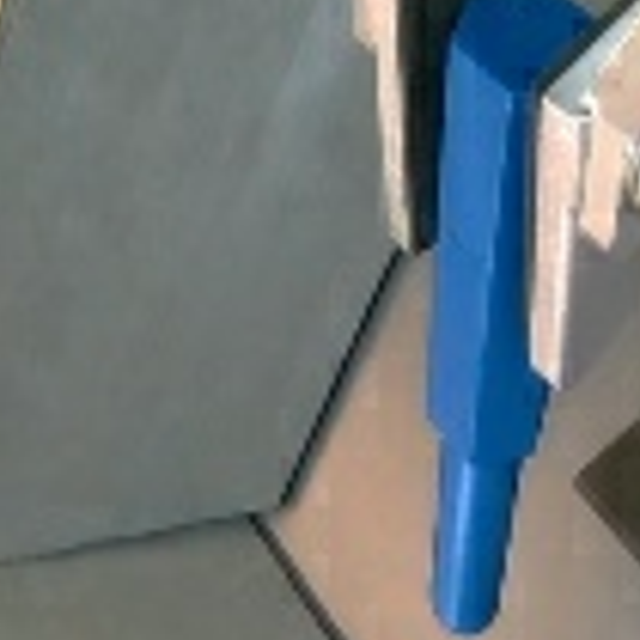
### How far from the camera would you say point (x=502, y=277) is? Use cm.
Roughly 13.9 cm

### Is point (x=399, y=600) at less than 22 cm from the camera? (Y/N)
N

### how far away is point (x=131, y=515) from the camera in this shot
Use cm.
Roughly 53.9 cm

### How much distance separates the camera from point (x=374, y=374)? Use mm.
Roughly 506 mm

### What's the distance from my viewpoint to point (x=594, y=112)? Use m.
Roughly 0.109 m

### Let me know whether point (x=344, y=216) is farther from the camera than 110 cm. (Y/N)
N

